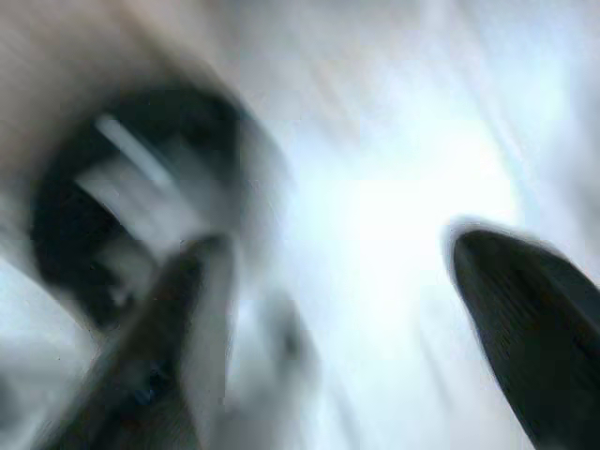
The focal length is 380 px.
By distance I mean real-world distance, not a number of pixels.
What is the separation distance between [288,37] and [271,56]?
6.2 cm

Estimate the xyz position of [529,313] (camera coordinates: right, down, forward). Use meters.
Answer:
(0.042, 0.017, 0.068)

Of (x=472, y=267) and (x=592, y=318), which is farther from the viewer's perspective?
(x=472, y=267)

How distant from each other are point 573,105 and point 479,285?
989 millimetres

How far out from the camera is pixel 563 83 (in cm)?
83.3

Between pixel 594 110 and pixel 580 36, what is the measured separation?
0.166 meters

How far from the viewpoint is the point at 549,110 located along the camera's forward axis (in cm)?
83.4

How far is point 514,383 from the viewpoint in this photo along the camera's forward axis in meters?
0.073

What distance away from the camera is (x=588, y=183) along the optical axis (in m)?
0.894

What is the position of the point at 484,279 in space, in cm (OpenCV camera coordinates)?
(4.0, 1.3, 8.1)

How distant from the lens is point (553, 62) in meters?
0.828

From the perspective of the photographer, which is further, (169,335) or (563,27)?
(563,27)

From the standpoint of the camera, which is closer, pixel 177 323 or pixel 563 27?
pixel 177 323

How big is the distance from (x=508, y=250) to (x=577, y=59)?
1.021m

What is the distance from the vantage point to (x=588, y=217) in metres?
0.916

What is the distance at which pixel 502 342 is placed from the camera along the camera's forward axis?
0.249 ft

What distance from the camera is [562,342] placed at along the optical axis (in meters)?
0.061

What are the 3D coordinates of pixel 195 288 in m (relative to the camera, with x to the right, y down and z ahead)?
(-0.018, 0.012, 0.066)

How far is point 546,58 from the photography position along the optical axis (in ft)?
2.713

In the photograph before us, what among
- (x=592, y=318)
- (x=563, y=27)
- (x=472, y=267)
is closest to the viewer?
(x=592, y=318)

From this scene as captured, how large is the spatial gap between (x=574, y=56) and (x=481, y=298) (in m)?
1.015

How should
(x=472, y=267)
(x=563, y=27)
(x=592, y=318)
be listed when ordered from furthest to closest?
(x=563, y=27)
(x=472, y=267)
(x=592, y=318)

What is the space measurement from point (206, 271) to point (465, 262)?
0.191 ft
